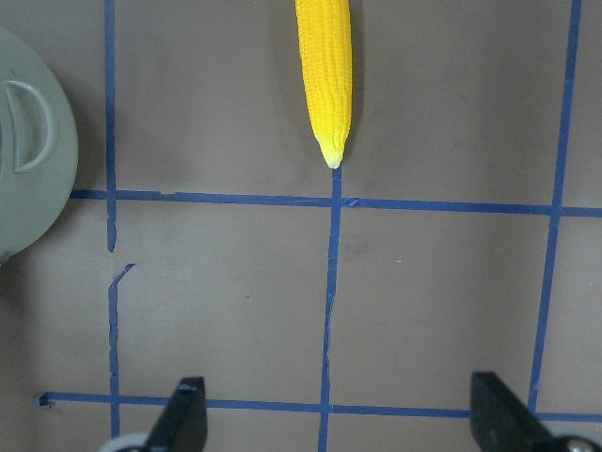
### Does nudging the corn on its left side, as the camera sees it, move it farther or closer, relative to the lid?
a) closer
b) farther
b

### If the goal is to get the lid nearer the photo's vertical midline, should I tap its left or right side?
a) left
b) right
a

